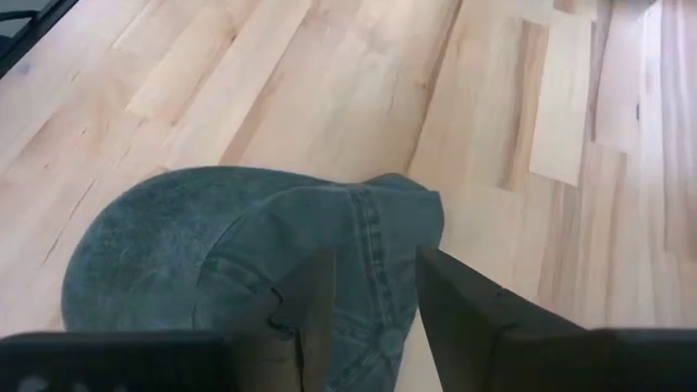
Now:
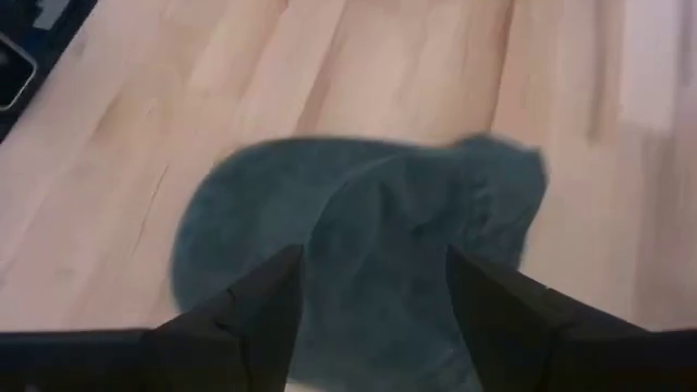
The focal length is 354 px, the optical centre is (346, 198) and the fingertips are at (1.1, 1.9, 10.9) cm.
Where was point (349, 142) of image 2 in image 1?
[266, 173]
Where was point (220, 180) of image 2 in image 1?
[129, 203]
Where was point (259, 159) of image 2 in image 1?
[173, 185]
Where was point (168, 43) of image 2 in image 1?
[113, 70]
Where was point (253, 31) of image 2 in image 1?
[196, 64]
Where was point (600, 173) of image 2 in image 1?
[507, 221]
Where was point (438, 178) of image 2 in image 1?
[333, 212]
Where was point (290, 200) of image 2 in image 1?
[191, 226]
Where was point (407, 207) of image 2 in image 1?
[302, 239]
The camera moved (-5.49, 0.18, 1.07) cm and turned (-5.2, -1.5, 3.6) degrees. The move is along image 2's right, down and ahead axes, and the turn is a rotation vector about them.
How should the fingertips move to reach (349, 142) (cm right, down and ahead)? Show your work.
Same point in image 1: (266, 173)
Lens distortion: small
With the camera's turn undone = (266, 173) rotated by (5.2, 1.5, -3.6) degrees = (273, 146)
Parallax in x = 273 - 349 = -76 px
Pixels from centre = 273 - 346 = -73 px
Depth = (focal length · move right - pixels from centre · move ahead) / parallax = (354 · (-5.49) - (-73) · 1.07) / (-76) = (-1943.46 - (-78.11)) / (-76) = -1865.35 / (-76) = 24.5 cm
Right of the camera = (x - centre x) · depth / focal length = (349 - 346) · 24.5 / 354 = 0.2 cm
Down from the camera = (y - centre y) · depth / focal length = (142 - 198) · 24.5 / 354 = -3.9 cm
Offset = (right, down, depth) - fingertips = (0.2, -3.9, 24.5) - (1.1, 1.9, 10.9) = (-0.9, -5.8, 13.6) cm
Is that point where the fingertips would close? no
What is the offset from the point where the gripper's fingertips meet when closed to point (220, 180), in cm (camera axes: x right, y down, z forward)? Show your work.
Same point in image 1: (129, 203)
Lens distortion: small
With the camera's turn undone = (129, 203) rotated by (5.2, 1.5, -3.6) degrees = (141, 184)
Parallax in x = 141 - 220 = -79 px
Pixels from centre = 141 - 346 = -205 px
Depth = (focal length · move right - pixels from centre · move ahead) / parallax = (354 · (-5.49) - (-205) · 1.07) / (-79) = (-1943.46 - (-219.35)) / (-79) = -1724.11 / (-79) = 21.8 cm
Right of the camera = (x - centre x) · depth / focal length = (220 - 346) · 21.8 / 354 = -7.8 cm
Down from the camera = (y - centre y) · depth / focal length = (180 - 198) · 21.8 / 354 = -1.1 cm
Offset = (right, down, depth) - fingertips = (-7.8, -1.1, 21.8) - (1.1, 1.9, 10.9) = (-8.9, -3.0, 10.9) cm
Is that point where the fingertips would close? no
